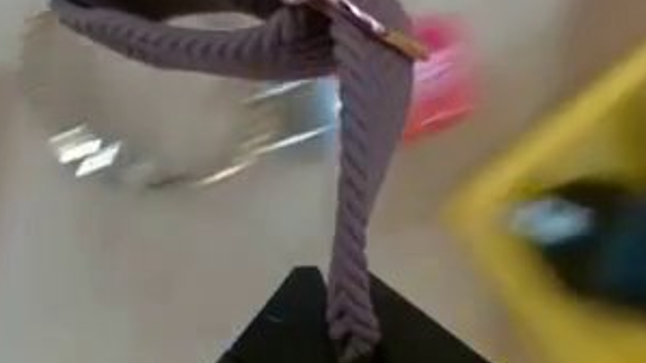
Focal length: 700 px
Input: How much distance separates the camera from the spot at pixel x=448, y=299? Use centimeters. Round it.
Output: Approximately 20 centimeters.
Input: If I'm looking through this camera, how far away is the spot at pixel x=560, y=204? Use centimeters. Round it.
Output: Approximately 19 centimeters.
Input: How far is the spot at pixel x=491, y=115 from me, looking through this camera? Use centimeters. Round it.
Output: Approximately 20 centimeters.
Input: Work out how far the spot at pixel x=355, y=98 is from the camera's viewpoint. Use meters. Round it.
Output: Approximately 0.10 meters.
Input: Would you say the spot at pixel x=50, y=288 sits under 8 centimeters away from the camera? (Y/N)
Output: N.
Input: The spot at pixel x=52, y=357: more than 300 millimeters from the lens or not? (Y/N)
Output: N.
